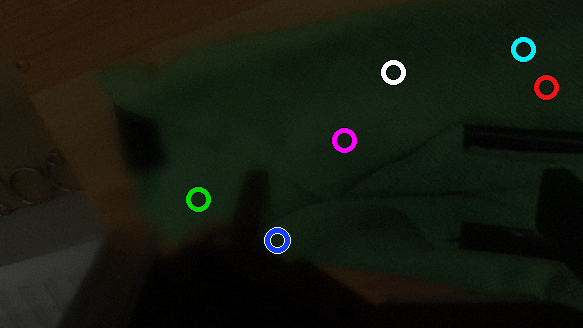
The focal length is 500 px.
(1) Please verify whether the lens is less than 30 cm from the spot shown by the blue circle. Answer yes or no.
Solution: yes
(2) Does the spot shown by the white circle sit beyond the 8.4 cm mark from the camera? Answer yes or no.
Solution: yes
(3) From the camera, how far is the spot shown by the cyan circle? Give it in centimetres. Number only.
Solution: 19
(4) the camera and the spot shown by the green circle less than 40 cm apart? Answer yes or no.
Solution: yes
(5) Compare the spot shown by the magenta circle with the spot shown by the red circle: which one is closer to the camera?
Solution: spot shown by the red circle
